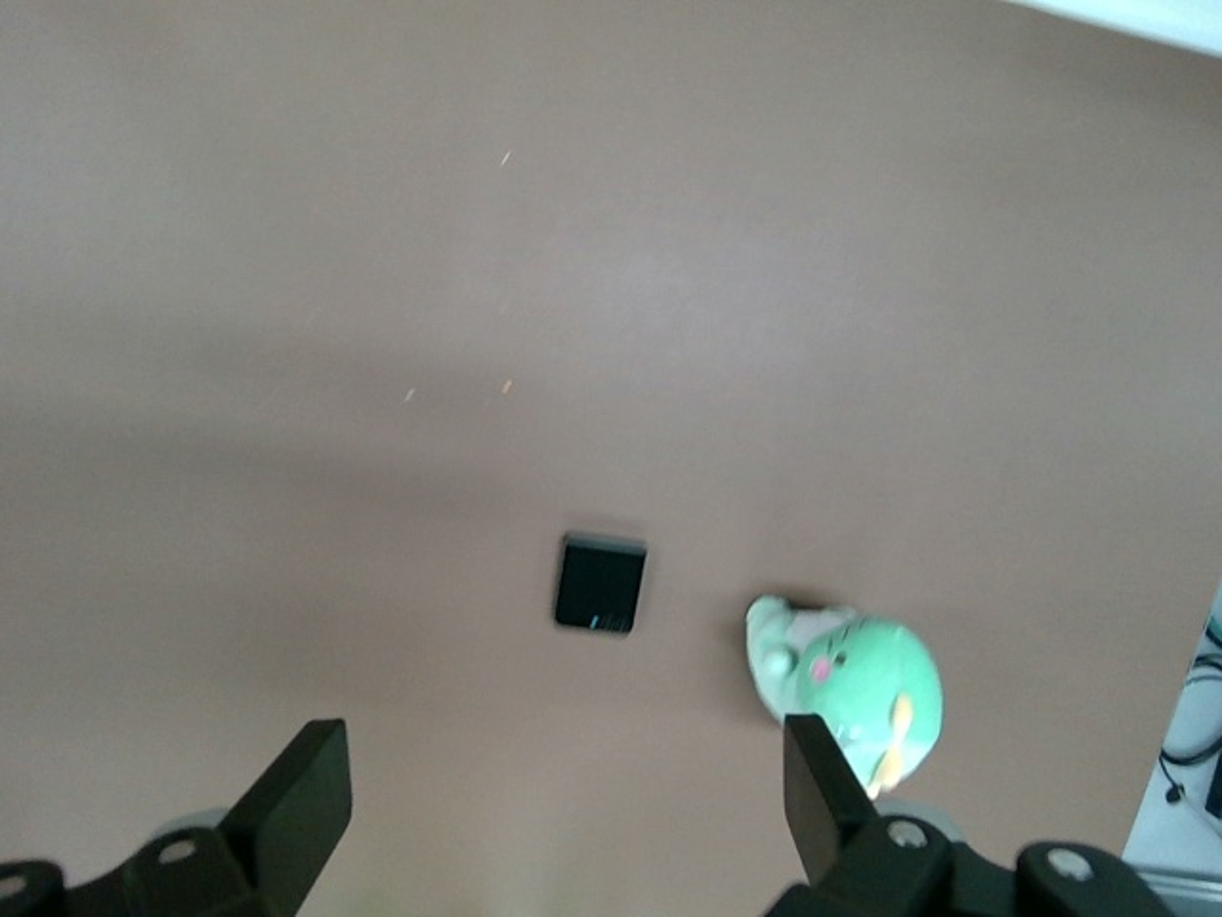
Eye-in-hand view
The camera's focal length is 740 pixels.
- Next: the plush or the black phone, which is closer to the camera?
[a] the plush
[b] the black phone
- a
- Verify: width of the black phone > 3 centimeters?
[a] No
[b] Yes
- b
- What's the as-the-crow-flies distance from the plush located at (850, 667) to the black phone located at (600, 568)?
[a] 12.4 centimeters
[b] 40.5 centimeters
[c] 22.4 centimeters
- c
